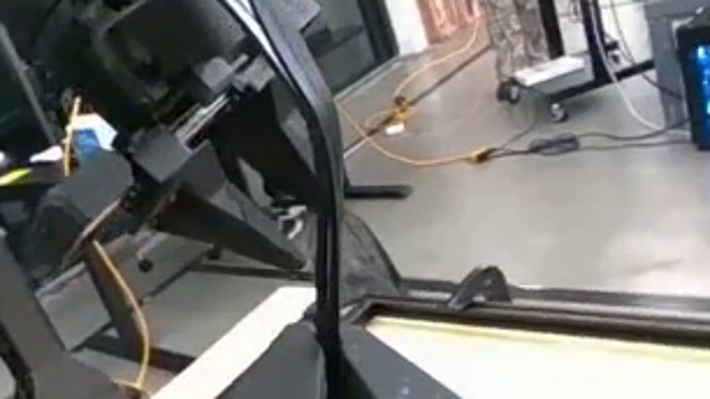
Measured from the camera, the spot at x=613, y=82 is 395.0 cm away.
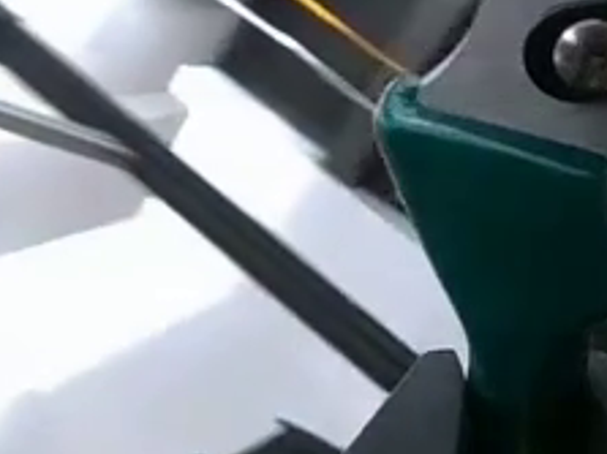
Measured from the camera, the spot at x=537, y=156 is 8.4 cm away.
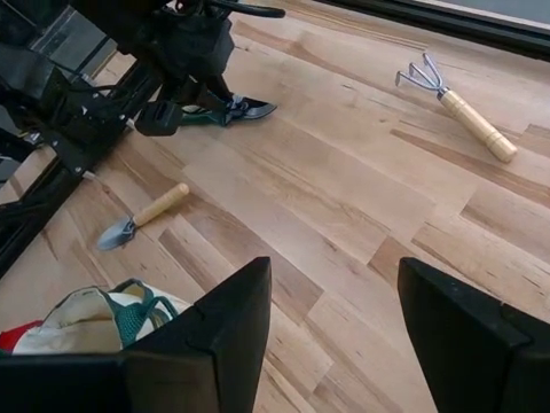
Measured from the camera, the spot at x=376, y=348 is 32.5 cm away.
